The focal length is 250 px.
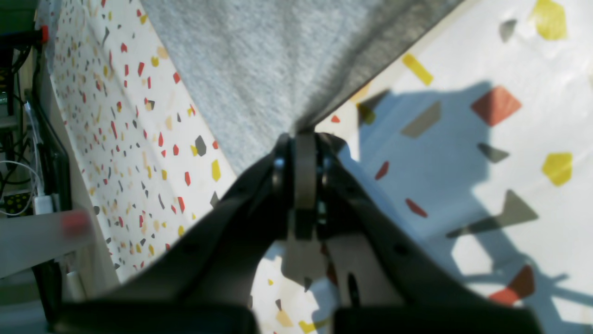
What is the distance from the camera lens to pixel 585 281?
3.52 inches

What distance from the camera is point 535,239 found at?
9.5 cm

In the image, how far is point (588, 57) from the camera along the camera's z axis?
3.06 inches
